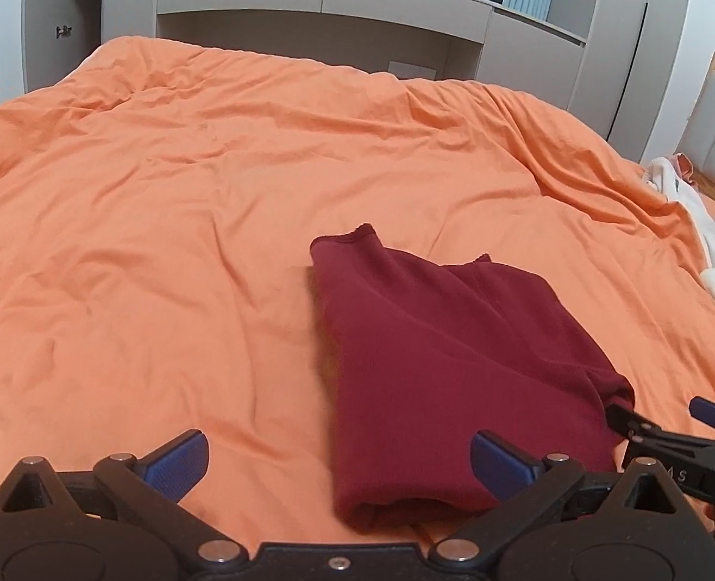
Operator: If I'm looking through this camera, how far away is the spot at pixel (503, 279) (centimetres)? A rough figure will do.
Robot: Its depth is about 37 cm.
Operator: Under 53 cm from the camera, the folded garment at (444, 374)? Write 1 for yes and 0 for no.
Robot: 1
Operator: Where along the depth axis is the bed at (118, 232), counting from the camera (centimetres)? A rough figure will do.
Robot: Approximately 39 cm.
